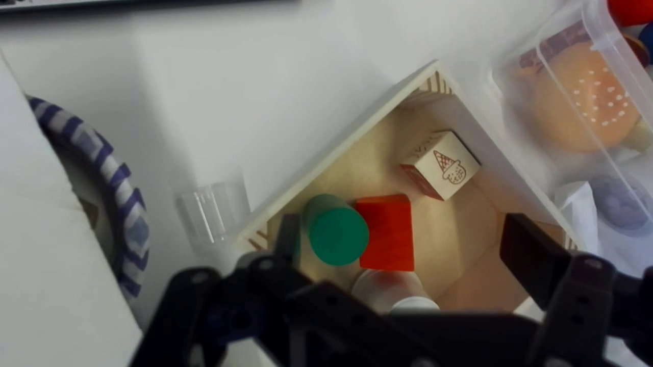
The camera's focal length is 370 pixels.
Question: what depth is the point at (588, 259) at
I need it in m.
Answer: Approximately 0.116 meters.

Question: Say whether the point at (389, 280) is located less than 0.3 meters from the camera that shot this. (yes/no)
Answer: Yes

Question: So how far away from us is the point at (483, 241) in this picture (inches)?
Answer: The point at (483, 241) sits about 10.3 inches away.

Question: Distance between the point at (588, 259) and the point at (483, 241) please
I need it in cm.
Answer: Around 14.8 centimeters.

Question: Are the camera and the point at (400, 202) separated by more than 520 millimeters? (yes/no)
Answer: No

